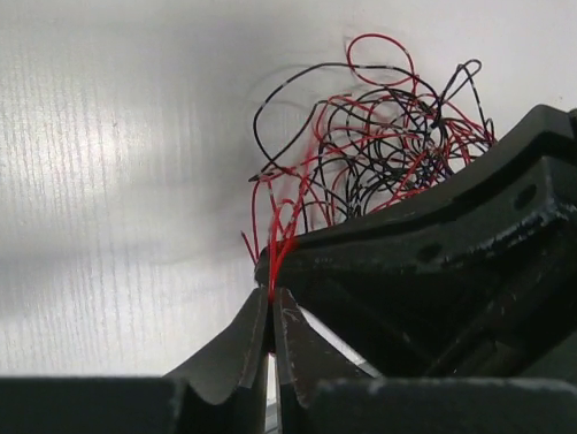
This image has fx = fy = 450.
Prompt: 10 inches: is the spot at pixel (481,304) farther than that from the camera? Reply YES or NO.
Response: NO.

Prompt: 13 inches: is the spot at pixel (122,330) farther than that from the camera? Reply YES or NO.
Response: NO.

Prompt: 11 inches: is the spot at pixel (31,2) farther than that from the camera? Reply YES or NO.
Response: NO.

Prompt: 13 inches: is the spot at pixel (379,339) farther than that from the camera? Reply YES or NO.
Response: NO.

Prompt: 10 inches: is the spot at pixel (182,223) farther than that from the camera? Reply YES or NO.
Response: NO.

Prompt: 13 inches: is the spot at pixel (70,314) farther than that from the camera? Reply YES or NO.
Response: NO.

